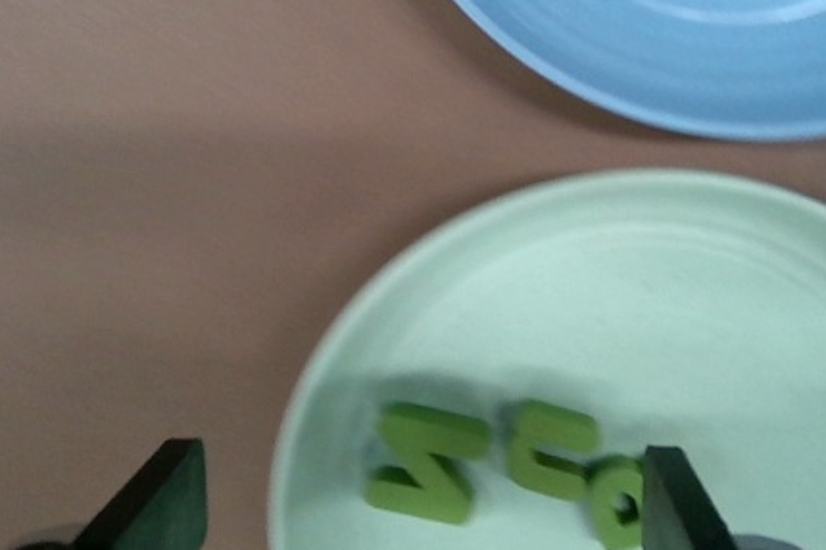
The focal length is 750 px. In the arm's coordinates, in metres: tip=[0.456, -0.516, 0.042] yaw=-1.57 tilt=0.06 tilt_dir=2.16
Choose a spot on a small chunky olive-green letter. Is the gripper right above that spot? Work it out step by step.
Small chunky olive-green letter: at (431, 489)
Where the gripper would land: (444, 400)
Gap right in the image ≈ -0.004 m
Gap up in the image ≈ -0.024 m
Image right, in the arm's axes = (cos(yaw), sin(yaw)) = (cos(-1.57), sin(-1.57)) = (0.001, -1.000)
Image up, in the arm's axes = (-sin(yaw), cos(yaw)) = (1.000, 0.001)
Move = gap right × image right + gap up × image up = -0.004 × (0.001, -1.000) + (-0.024) × (1.000, 0.001) = (-0.024, 0.004) m
Target = tip + move = (0.456, -0.516) + (-0.024, 0.004) = (0.432, -0.512) m
Length of the move = √((-0.024)² + 0.004²) = 0.024 m
Lined up (within 0.02 m)? 0.024 ≥ 0.02, so no
